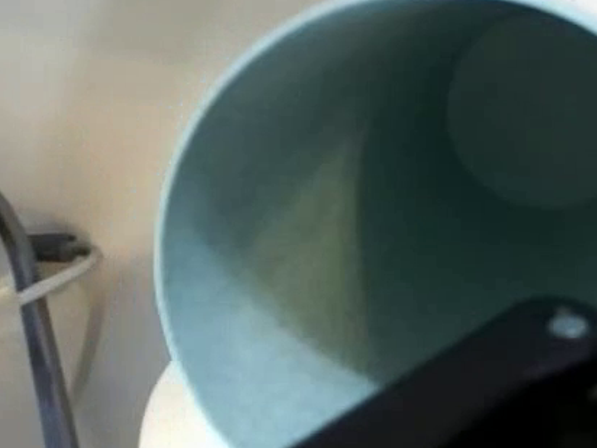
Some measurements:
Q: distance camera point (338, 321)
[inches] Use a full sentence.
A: Along the camera's viewing axis, point (338, 321) is 8.3 in out.
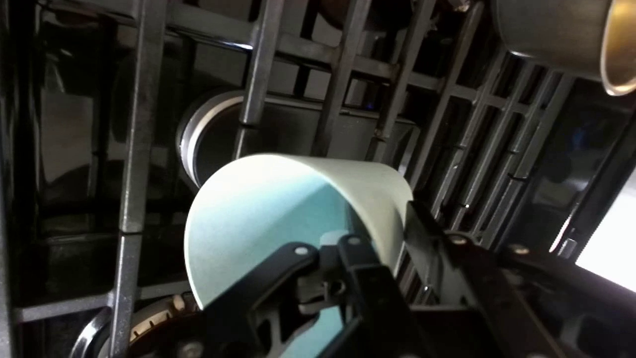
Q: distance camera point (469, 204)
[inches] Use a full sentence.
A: Along the camera's viewing axis, point (469, 204) is 14.9 in out.
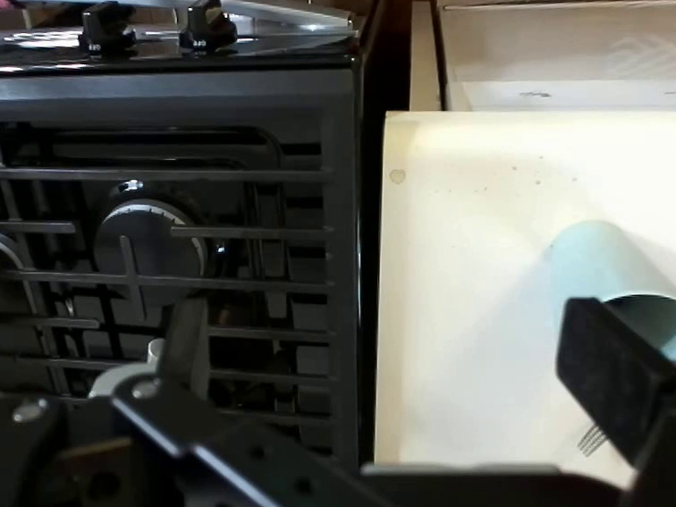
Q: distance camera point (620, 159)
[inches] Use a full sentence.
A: Along the camera's viewing axis, point (620, 159) is 19.9 in out.
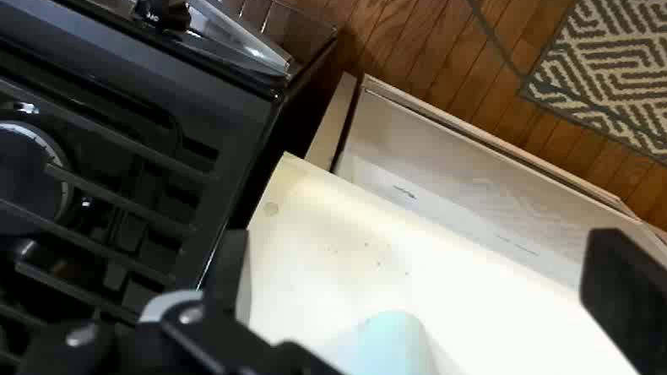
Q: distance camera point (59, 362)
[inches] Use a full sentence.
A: Along the camera's viewing axis, point (59, 362) is 3.9 in out.
